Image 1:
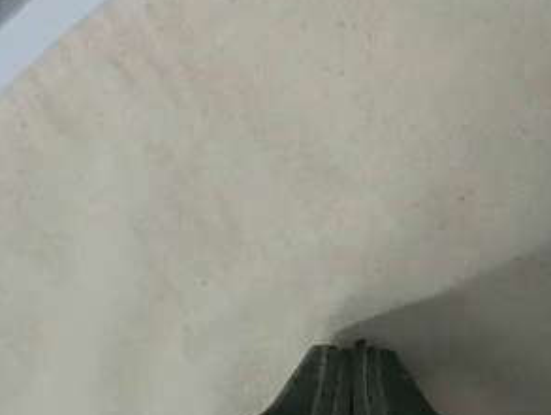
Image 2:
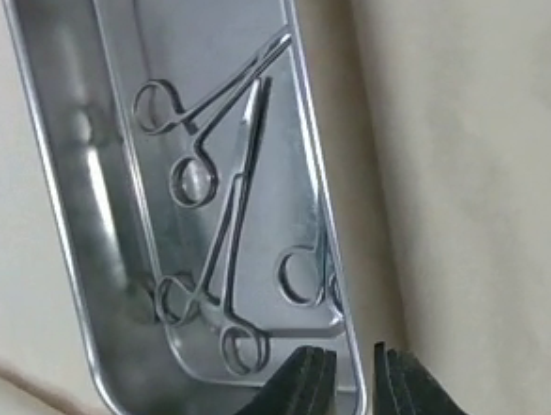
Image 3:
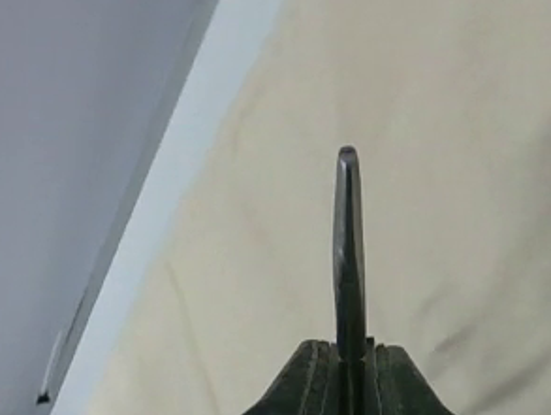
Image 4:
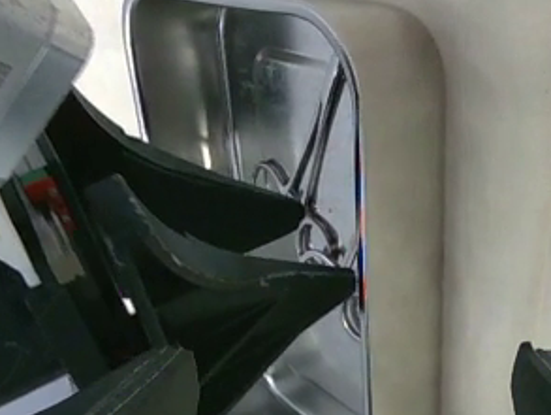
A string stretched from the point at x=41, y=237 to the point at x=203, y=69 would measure 7.4 in.
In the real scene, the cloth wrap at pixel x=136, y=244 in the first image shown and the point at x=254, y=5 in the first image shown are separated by 2.5 in, point to point.
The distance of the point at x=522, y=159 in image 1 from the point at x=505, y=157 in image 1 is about 0.1 in.
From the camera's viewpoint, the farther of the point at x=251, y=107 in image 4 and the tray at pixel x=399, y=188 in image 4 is the point at x=251, y=107 in image 4.
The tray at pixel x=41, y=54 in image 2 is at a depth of 14.2 in.
